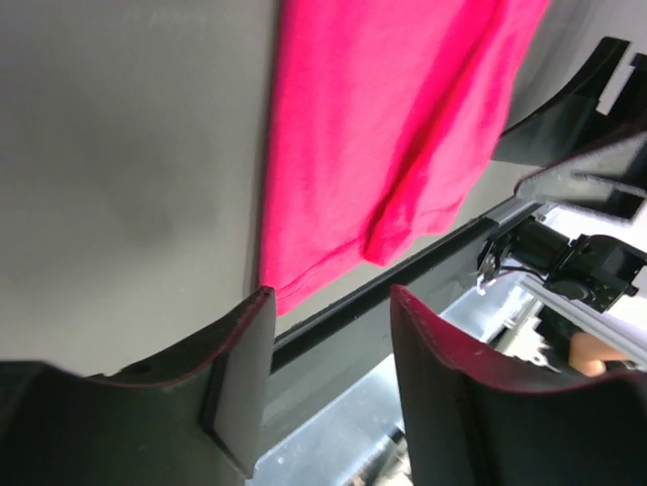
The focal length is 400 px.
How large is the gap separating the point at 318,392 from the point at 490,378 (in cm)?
32.1

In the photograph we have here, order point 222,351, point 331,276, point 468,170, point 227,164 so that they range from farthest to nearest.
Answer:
point 468,170
point 331,276
point 227,164
point 222,351

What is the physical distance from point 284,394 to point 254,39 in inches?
10.23

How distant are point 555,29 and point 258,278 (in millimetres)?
282

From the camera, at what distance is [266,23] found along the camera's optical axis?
129 mm

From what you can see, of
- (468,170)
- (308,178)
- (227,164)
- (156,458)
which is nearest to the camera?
(156,458)

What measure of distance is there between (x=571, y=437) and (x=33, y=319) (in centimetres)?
15.3

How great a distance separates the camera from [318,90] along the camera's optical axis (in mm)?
153

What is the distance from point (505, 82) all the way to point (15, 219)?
0.763 ft

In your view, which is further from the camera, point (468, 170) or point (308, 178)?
point (468, 170)

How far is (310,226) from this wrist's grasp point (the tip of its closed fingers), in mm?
58

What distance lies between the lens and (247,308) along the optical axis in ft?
0.382

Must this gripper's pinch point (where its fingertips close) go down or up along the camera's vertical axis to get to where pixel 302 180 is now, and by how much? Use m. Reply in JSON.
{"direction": "up", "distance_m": 0.047}

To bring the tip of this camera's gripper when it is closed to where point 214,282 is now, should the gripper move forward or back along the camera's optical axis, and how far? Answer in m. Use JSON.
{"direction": "forward", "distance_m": 0.035}

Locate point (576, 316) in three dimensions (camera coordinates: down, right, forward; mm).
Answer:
(139, 473, 746)

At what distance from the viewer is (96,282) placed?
0.457 ft

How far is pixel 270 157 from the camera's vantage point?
160 millimetres

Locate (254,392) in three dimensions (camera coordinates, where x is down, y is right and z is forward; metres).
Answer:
(0.041, -0.021, 0.109)

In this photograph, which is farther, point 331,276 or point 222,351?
point 331,276

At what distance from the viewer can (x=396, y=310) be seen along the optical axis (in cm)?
12.7

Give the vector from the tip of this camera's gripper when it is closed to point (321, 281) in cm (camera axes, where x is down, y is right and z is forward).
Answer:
(0.3, -0.5, 8.3)

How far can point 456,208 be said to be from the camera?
31.0 centimetres

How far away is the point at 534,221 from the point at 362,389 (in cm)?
32.8

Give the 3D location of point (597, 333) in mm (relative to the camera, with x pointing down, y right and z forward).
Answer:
(166, 497, 720)

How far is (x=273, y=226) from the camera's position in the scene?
178 millimetres

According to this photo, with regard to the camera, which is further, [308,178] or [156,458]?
[308,178]

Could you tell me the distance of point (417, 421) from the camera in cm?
9.7
